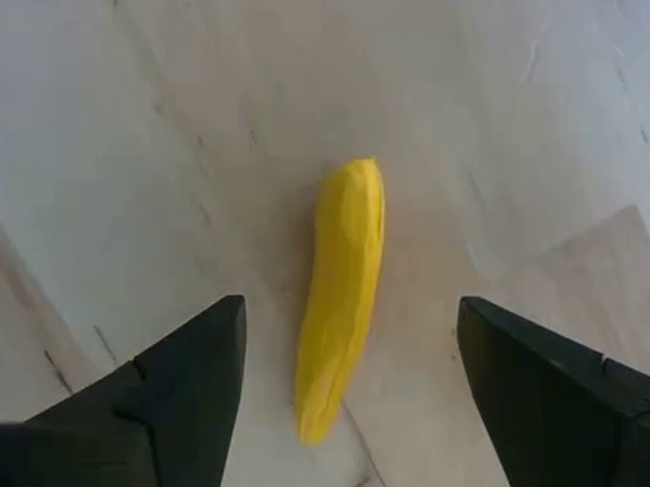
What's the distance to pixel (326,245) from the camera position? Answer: 10.8 centimeters
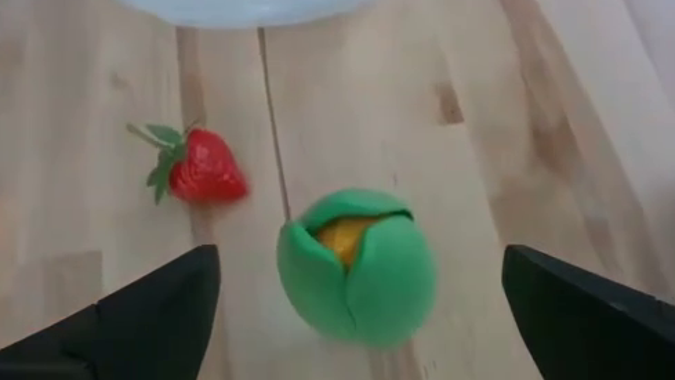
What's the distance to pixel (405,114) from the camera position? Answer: 20.8 centimeters
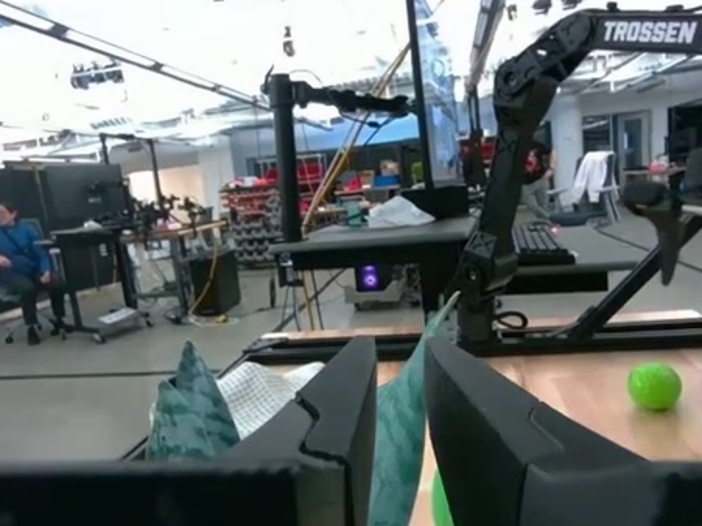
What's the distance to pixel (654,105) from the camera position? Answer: 401.7 centimeters
